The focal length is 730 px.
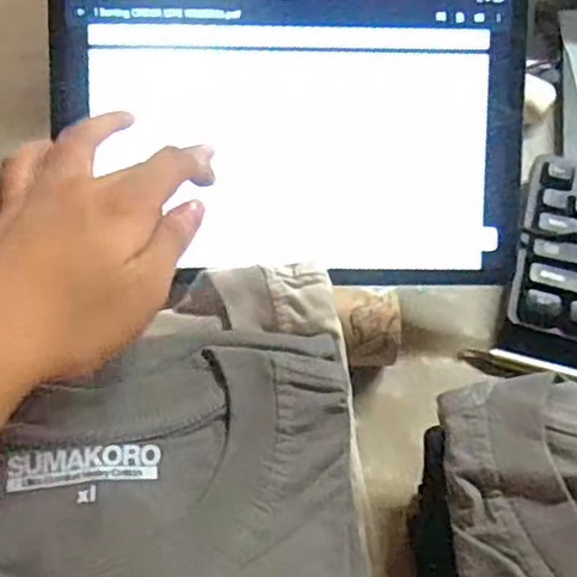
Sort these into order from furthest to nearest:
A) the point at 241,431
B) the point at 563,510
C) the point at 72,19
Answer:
the point at 72,19 → the point at 241,431 → the point at 563,510

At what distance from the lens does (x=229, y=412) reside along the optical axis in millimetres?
329

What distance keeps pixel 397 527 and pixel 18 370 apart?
0.201m

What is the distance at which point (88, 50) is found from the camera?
0.377 metres

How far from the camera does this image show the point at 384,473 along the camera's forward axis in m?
0.382

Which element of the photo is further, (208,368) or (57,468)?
(208,368)

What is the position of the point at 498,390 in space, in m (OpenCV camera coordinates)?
(0.091, 0.044, 0.319)

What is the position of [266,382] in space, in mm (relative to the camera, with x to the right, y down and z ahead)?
(-10, 43, 335)

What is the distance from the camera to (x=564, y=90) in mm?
522

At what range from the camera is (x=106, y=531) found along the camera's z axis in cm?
29.3

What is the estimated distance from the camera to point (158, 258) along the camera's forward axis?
0.999ft

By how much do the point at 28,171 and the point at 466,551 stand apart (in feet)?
0.818

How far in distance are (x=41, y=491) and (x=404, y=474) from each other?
179 millimetres

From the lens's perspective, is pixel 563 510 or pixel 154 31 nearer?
pixel 563 510

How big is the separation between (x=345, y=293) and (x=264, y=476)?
11.6cm

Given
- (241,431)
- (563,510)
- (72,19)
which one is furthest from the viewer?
(72,19)

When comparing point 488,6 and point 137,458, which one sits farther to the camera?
point 488,6

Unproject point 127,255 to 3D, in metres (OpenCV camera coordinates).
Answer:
(-0.066, -0.014, 0.295)

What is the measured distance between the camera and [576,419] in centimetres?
30.8

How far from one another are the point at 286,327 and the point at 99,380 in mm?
91

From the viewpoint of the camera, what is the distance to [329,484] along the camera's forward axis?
0.324m

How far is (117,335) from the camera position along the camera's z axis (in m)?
0.288

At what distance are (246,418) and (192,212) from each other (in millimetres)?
96
